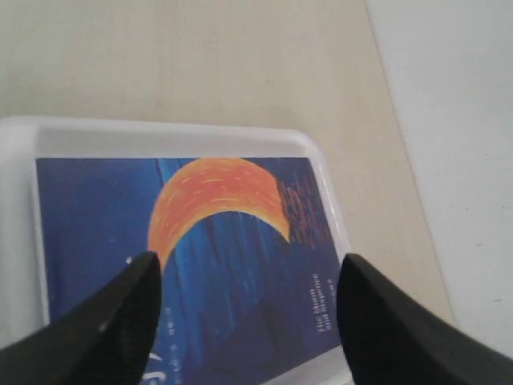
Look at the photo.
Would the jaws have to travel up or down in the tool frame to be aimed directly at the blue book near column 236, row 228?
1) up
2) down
2) down
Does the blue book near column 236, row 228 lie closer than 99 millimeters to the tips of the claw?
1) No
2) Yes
1) No
